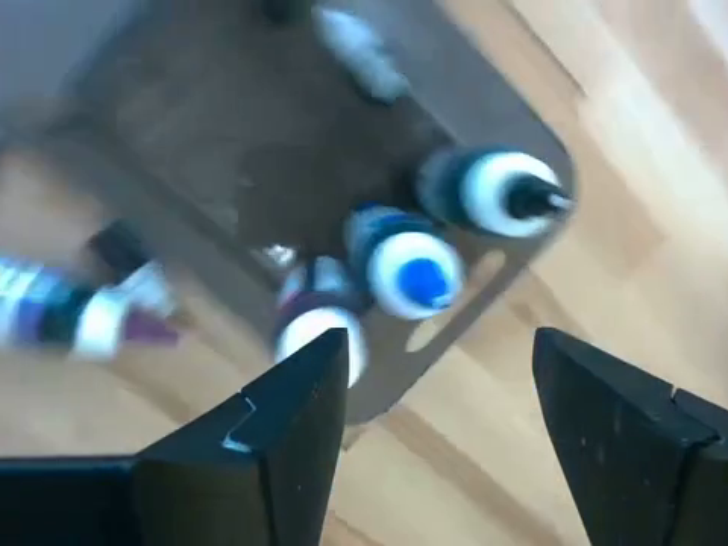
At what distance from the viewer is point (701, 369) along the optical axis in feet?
0.97

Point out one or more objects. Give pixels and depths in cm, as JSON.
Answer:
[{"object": "blue cap", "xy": [411, 275], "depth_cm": 17.6}]

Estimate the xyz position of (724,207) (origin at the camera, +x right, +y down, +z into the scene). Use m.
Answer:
(0.216, -0.040, 0.276)

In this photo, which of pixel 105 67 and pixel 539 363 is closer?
pixel 539 363

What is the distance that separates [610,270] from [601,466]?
23.1cm

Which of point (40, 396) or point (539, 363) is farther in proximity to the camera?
point (40, 396)

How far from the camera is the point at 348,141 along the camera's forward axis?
25.1cm

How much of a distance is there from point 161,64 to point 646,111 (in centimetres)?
25.2

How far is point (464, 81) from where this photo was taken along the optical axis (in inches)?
9.82

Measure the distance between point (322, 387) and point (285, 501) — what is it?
0.064 ft

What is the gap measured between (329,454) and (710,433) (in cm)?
6.1

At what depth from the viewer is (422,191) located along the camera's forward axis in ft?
0.81

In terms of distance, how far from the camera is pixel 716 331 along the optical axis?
29.2cm

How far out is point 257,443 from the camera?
0.06 metres

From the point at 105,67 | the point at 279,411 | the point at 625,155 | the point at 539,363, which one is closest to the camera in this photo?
the point at 279,411

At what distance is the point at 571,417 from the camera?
0.09 m

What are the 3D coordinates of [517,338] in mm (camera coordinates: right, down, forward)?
(90, 38, 281)

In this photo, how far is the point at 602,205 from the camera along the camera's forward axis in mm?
269
